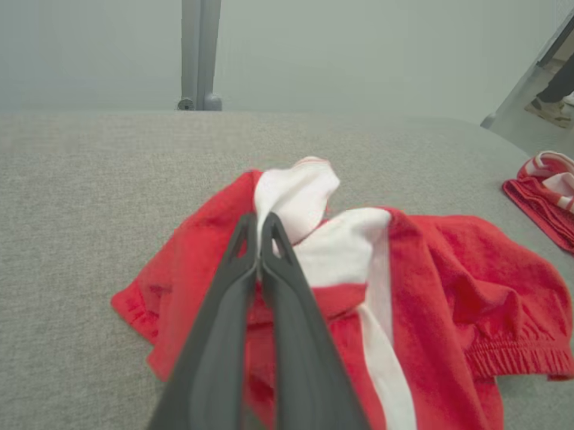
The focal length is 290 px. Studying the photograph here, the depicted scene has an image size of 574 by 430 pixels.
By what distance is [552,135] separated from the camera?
1994mm

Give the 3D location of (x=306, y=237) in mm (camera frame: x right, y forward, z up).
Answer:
(7, 109, -8)

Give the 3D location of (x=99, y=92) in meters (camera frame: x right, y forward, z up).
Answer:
(-0.368, 0.523, 0.243)

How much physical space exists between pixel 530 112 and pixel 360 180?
2624 mm

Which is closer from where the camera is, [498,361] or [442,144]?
[498,361]

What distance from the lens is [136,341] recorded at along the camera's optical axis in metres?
0.145

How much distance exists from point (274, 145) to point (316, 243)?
8.68 inches

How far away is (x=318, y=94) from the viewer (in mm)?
740

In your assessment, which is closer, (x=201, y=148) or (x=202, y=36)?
(x=201, y=148)

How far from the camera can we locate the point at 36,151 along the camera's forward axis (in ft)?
0.708

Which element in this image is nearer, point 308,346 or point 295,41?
point 308,346

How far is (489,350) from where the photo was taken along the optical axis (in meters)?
0.172

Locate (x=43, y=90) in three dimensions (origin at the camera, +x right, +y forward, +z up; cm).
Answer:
(-45.5, 48.1, 23.6)

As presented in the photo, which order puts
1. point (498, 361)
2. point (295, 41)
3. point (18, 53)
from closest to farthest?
point (498, 361)
point (18, 53)
point (295, 41)

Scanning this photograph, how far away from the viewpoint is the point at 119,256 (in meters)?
0.173

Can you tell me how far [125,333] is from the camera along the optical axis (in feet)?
0.479

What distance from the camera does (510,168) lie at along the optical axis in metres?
0.430

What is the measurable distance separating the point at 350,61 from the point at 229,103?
30.5 centimetres

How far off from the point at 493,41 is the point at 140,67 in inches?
35.80

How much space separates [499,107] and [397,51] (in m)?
0.547

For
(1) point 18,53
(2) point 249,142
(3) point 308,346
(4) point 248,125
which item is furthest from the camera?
(1) point 18,53

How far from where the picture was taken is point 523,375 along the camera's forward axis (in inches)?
8.02

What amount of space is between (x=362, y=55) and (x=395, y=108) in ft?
0.754
